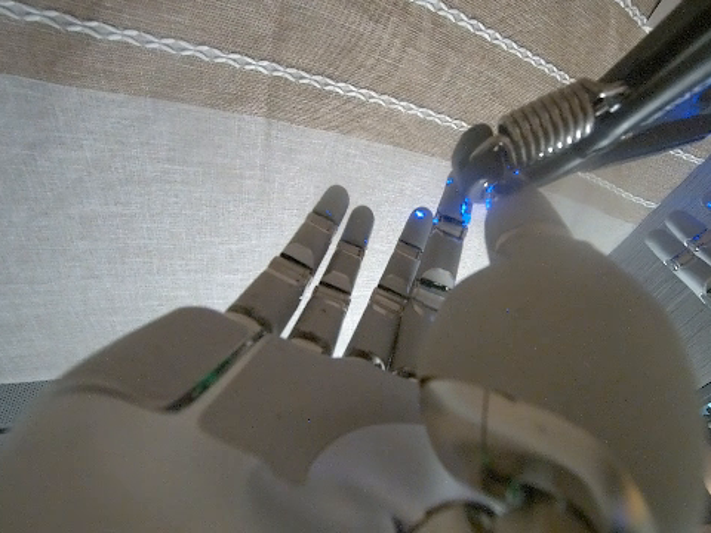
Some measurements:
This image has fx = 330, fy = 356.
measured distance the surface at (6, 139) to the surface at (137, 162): 10.6 centimetres
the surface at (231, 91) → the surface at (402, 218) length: 28.7 centimetres
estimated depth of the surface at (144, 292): 52.9 centimetres
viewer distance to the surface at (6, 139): 37.4 centimetres
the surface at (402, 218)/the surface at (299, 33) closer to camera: the surface at (299, 33)
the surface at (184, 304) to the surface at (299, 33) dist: 40.6 centimetres
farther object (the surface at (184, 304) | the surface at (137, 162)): the surface at (184, 304)
